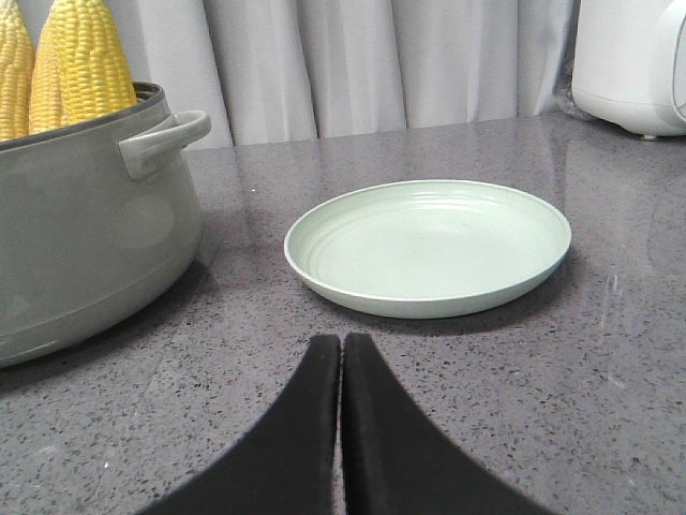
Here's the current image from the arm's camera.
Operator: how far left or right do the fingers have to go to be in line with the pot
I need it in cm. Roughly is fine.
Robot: Left 14 cm.
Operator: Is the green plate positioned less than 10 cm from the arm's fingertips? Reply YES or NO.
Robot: NO.
